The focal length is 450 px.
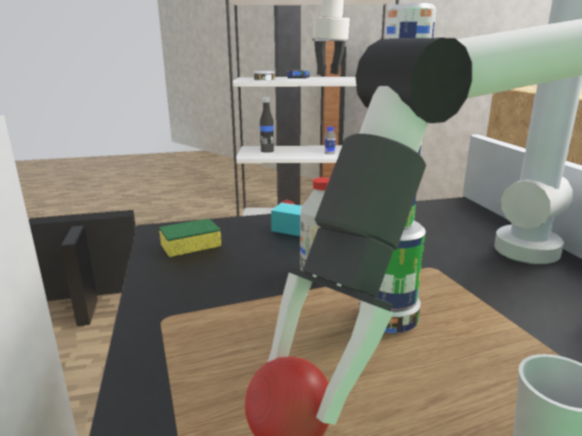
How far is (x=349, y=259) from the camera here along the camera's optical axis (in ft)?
1.167

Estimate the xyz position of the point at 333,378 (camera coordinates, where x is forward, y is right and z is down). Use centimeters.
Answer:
(33.4, 3.1, 11.8)

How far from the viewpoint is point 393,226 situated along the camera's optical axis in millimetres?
356

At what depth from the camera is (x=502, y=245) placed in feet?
2.774

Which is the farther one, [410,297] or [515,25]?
[515,25]

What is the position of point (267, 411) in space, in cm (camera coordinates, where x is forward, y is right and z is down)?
(33.5, -1.7, 14.3)

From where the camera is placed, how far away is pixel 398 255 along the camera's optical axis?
0.581 metres

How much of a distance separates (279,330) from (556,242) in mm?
643

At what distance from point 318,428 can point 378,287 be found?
0.375ft

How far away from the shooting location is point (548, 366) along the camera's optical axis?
0.404 metres

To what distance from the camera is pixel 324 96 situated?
2809 mm

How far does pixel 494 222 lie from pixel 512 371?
0.519 meters

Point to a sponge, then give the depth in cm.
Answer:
(189, 237), 86.0 cm

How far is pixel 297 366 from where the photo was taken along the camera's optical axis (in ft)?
1.160

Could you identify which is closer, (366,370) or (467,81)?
(467,81)

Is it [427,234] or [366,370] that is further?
[427,234]

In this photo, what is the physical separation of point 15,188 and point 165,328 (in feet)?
1.664

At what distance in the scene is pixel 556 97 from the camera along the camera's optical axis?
73.5 centimetres
